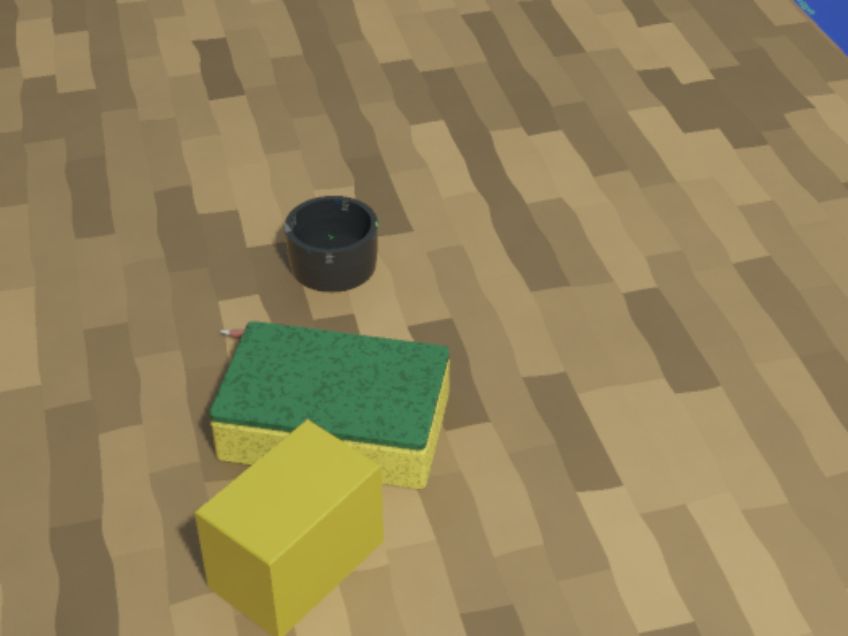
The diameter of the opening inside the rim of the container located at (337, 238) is 4 cm.
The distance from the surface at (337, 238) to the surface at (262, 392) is 16 cm.
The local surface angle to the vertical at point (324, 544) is 0°.
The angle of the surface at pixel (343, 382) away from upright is 90°.
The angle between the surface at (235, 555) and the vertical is 0°.
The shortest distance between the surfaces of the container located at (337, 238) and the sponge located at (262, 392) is 6 cm.
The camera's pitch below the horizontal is 42°.
